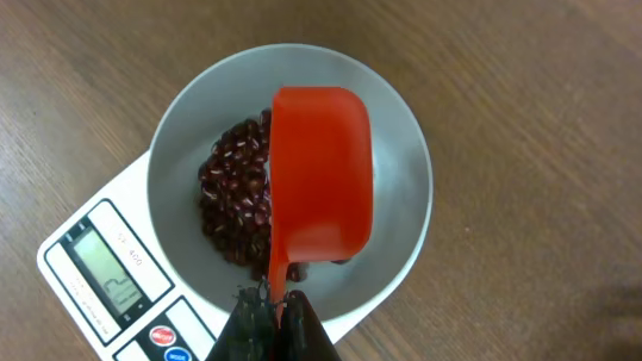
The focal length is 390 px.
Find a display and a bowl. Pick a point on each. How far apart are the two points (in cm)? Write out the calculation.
Display: at (114, 282), depth ≈ 22.3 cm
Bowl: at (231, 91), depth ≈ 18.6 cm
Offset in the image plane ≈ 12.6 cm
Depth offset = 22.3 - 18.6 = 3.7 cm
Total distance = √(offset in the image plane² + depth offset²) = √(12.6² + 3.7²) = 13.1 cm
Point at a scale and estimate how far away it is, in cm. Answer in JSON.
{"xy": [149, 324], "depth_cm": 21.8}
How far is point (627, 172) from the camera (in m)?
0.239
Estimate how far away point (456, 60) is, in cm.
25.8
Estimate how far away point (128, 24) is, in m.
0.274
